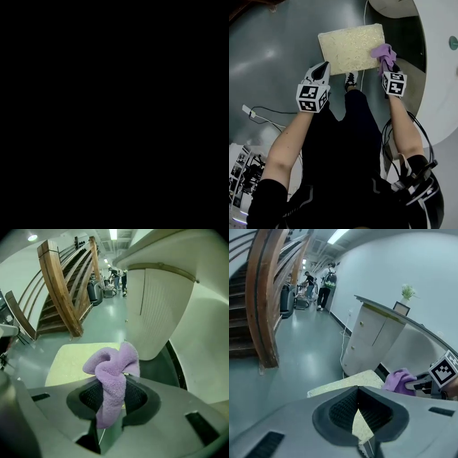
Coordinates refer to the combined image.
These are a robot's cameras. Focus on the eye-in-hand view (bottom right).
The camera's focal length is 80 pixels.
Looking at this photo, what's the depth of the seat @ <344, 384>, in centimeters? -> Along the camera's viewing axis, the seat @ <344, 384> is 30.4 centimeters out.
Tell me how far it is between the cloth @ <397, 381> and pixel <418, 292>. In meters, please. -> The actual distance between the cloth @ <397, 381> and pixel <418, 292> is close to 0.956 meters.
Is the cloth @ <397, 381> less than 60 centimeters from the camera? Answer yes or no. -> Yes
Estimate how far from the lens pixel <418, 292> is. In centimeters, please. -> Pixel <418, 292> appears at a camera distance of 54.9 centimeters.
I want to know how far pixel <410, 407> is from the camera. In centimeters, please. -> In camera coordinates, pixel <410, 407> has a depth of 3.9 centimeters.
